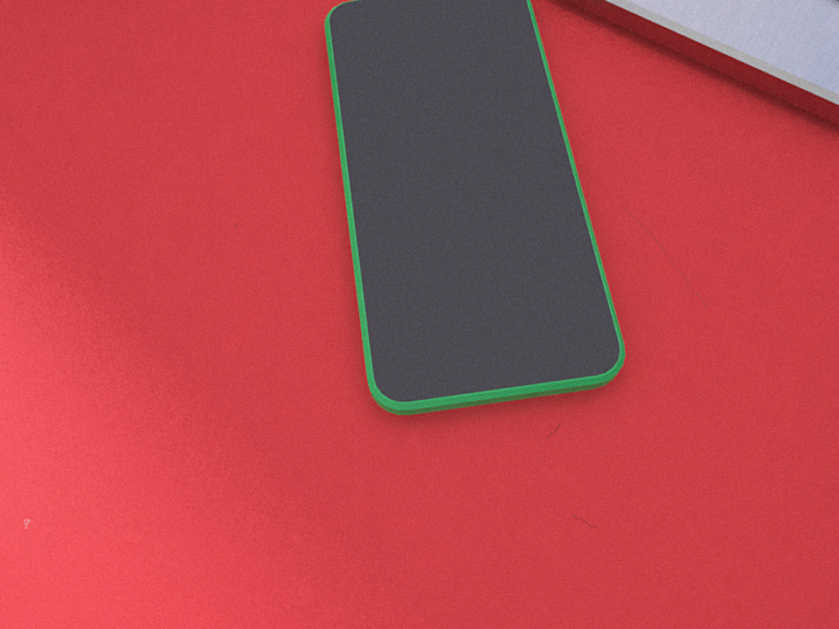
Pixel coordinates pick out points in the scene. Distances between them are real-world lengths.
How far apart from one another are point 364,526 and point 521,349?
0.222 feet

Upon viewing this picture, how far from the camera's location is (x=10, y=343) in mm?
232

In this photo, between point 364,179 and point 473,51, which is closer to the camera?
point 364,179

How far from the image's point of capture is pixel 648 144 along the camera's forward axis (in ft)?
0.853

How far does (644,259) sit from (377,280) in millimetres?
86

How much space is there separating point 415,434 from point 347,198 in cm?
8.0

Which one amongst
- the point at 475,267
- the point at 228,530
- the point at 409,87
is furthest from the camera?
the point at 409,87

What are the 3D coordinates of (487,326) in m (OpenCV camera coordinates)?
(0.020, 0.004, 0.224)

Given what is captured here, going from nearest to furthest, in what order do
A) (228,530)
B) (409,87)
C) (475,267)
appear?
(228,530)
(475,267)
(409,87)

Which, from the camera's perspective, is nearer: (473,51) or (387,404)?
(387,404)

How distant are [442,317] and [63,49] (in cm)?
18.0

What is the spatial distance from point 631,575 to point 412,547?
6.0cm

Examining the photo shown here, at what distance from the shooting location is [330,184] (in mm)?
254

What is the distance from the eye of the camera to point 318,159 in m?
0.259

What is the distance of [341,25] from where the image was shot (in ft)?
0.893

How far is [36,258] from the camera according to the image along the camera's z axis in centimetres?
24.4

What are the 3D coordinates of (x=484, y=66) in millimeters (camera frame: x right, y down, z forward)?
(23, -87, 264)

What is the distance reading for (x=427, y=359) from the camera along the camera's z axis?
220 millimetres

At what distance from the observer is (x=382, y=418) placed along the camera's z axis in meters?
0.221

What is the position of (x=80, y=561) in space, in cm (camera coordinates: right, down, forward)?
(-9.3, 6.8, 20.6)

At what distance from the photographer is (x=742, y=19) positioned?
0.866 ft

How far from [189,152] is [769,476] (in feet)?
0.695

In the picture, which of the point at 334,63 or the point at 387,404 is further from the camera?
the point at 334,63
